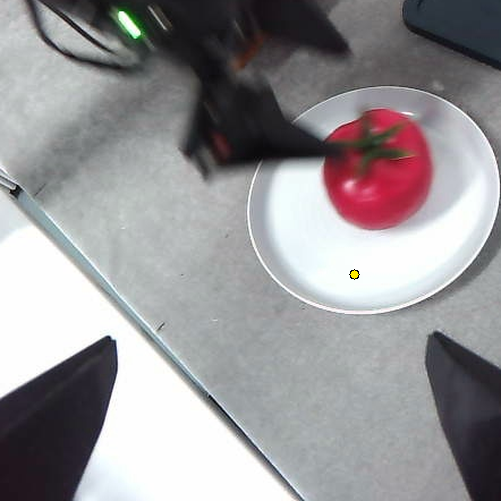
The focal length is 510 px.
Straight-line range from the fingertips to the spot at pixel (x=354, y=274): 258 mm.
